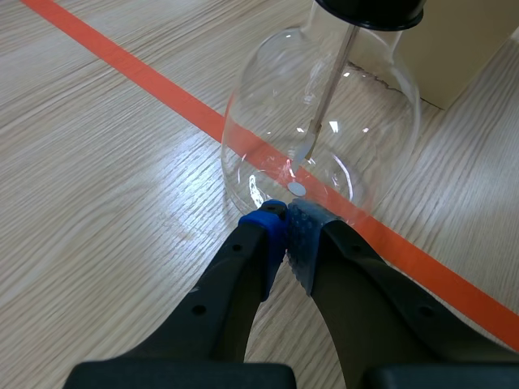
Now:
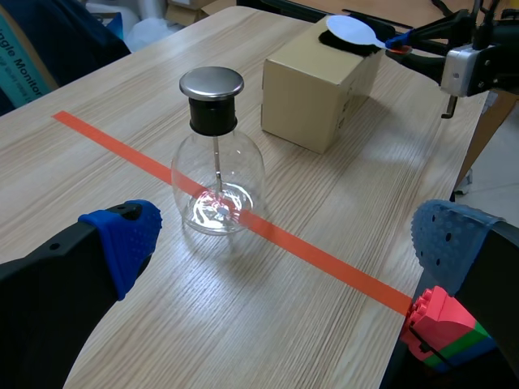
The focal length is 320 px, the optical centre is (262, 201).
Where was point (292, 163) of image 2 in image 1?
[401, 119]
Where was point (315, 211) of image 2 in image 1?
[448, 208]
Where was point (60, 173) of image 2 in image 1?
[7, 85]
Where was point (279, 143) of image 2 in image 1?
[377, 82]
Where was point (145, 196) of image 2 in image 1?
[159, 147]
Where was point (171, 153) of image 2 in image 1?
[204, 76]
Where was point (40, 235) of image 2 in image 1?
out of view
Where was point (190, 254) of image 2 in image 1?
hidden
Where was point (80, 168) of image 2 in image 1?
[45, 83]
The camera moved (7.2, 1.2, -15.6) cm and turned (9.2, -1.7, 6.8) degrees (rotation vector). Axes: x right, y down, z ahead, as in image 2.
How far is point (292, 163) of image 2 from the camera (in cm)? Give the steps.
Same point in image 1: (401, 119)
Lens distortion: small
With the camera's turn undone = (401, 119) rotated by (-9.2, 1.7, -6.8) degrees = (400, 155)
Disparity in x = 400 - 292 = 108 px
Pixels from centre = 400 - 262 = 138 px
Depth = (focal length * move right - pixels from centre * move ahead) / disparity = (320 * 7.2 - 138 * (-15.6)) / 108 = (2304 - (-2152.8)) / 108 = 4456.8 / 108 = 41.3 cm
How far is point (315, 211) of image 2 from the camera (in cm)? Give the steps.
Same point in image 1: (448, 208)
Lens distortion: small
With the camera's turn undone = (448, 208) rotated by (-9.2, 1.7, -6.8) degrees = (466, 237)
Disparity in x = 466 - 315 = 151 px
Pixels from centre = 466 - 262 = 204 px
Depth = (focal length * move right - pixels from centre * move ahead) / disparity = (320 * 7.2 - 204 * (-15.6)) / 151 = (2304 - (-3182.4)) / 151 = 5486.4 / 151 = 36.3 cm
